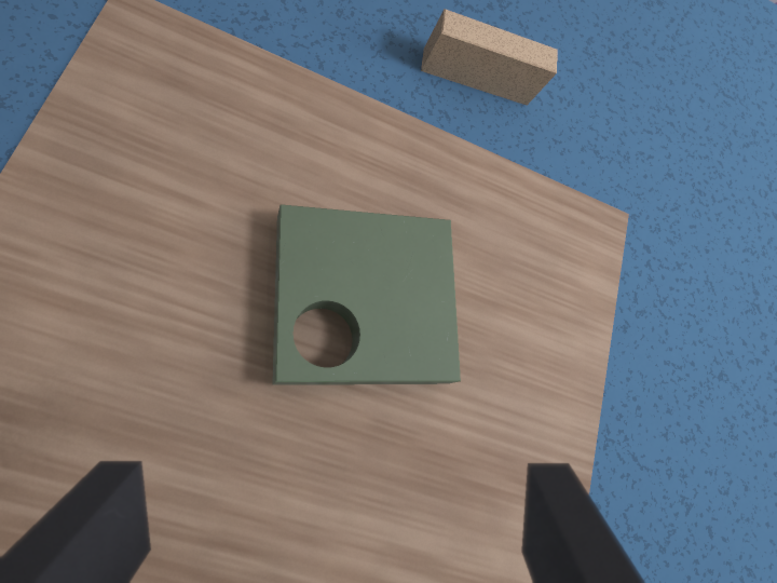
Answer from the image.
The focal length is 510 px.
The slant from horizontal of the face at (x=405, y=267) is 0 deg.
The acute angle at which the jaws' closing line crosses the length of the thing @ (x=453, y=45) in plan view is 7 deg.
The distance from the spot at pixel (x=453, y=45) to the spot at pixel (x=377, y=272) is 147 millimetres.
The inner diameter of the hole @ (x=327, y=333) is 33 millimetres.
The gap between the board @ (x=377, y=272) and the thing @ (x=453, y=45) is 105 millimetres.
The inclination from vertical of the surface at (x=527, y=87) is 0 deg.
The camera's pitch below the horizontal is 68 deg.
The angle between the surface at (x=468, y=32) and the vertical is 90 deg.
